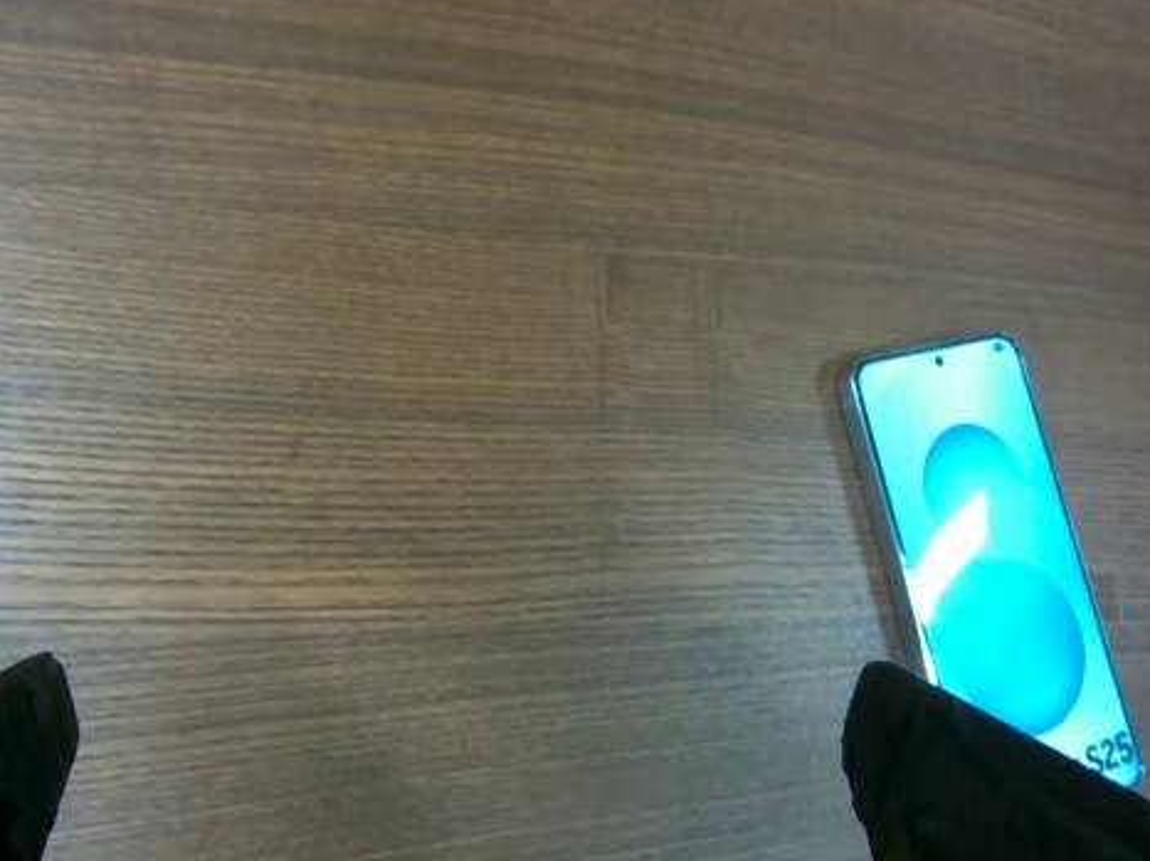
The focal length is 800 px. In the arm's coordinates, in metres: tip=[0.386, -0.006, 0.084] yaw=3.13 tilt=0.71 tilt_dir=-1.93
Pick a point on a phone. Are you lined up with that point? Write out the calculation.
Phone: at (1005, 640)
Where the gripper would land if it went straight down: (348, 644)
Offset right in the picture ≈ 0.196 m
Offset up in the picture ≈ -0.001 m
Picture right, in the arm's axes = (cos(yaw), sin(yaw)) = (cos(3.13), sin(3.13)) = (-1.000, 0.012)
Picture up, in the arm's axes = (-sin(yaw), cos(yaw)) = (-0.012, -1.000)
Move = offset right * picture right + offset up * picture up = 0.196 * (-1.000, 0.012) + (-0.001) * (-0.012, -1.000) = (-0.196, 0.003) m
Goal = tip + move = (0.386, -0.006) + (-0.196, 0.003) = (0.190, -0.003) m
Distance to move = sqrt((-0.196)^2 + 0.003^2) = 0.196 m
Lined up (within 0.02 m)? 0.196 >= 0.02, so no
